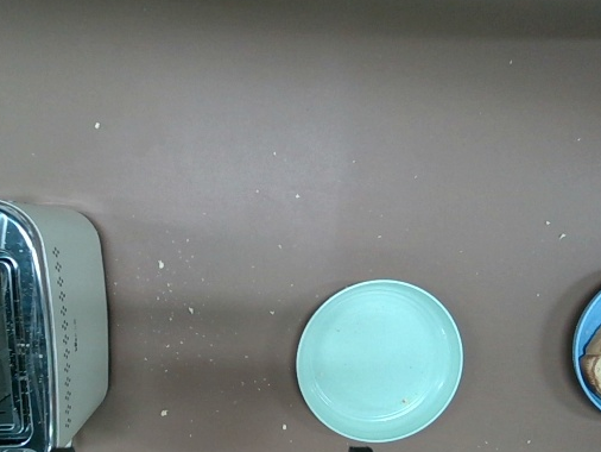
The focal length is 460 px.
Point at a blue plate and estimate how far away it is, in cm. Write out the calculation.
Position in the image: (379, 353)
Edge pixels: (297, 361), (461, 361)
Apparent span = 461 - 297 = 164 px
Actual span ≈ 19.8 cm
Distance from the camera = focal length · actual span / apparent span = 460 · 19.8 / 164 = 55.5 cm
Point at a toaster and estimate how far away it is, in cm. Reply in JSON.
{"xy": [18, 268], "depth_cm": 37.0}
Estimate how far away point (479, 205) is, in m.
0.55
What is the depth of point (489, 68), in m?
0.53
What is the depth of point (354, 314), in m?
0.56
